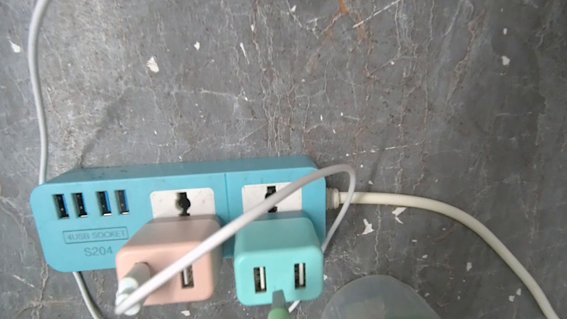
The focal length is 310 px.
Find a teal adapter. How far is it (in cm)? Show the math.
Location: (277, 246)
Endpoints: (234, 261), (322, 254)
Size in the image = sqrt((322 - 234)**2 + (261 - 254)**2) = 88 px
True size ~ 3.9 cm
Depth = focal length * true size / size in the image = 310 * 3.9 / 88 = 13.7 cm
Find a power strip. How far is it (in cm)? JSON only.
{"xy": [96, 205], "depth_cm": 16.7}
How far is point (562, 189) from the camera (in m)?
0.230
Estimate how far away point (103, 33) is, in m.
0.172
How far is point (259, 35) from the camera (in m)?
0.181
